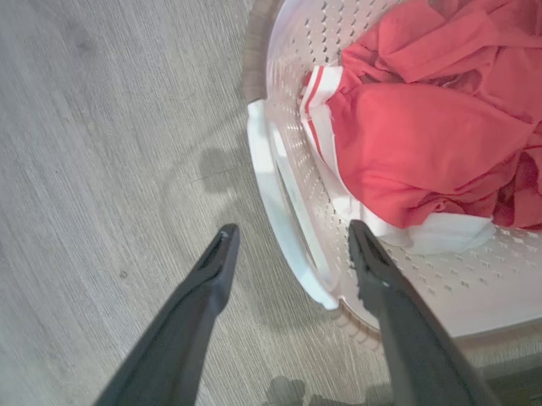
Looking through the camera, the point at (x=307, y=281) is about 14 centimeters away.
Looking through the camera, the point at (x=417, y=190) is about 22 centimeters away.
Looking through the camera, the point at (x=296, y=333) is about 34 centimeters away.
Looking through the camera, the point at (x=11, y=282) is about 39 centimeters away.
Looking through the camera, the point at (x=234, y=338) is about 35 centimeters away.
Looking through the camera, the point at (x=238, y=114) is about 28 centimeters away.
